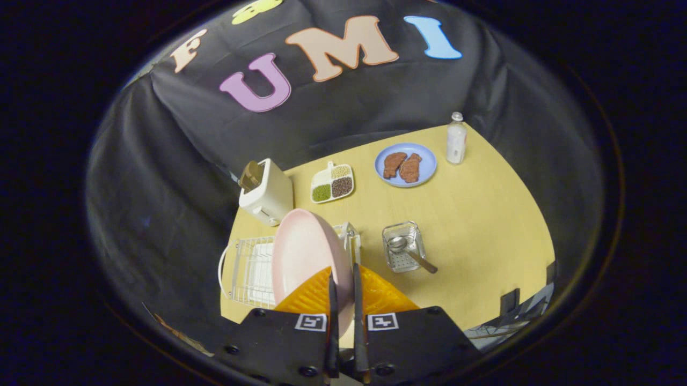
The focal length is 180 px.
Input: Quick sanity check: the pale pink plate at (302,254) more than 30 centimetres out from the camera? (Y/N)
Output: N
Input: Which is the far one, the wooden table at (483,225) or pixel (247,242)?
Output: pixel (247,242)
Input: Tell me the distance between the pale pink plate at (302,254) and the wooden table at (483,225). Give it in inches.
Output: approx. 16.9 inches
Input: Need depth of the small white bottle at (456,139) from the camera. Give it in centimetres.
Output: approx. 39.8 centimetres
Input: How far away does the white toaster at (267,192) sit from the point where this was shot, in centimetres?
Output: approx. 48.1 centimetres
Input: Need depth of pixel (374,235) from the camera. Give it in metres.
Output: approx. 0.450 metres
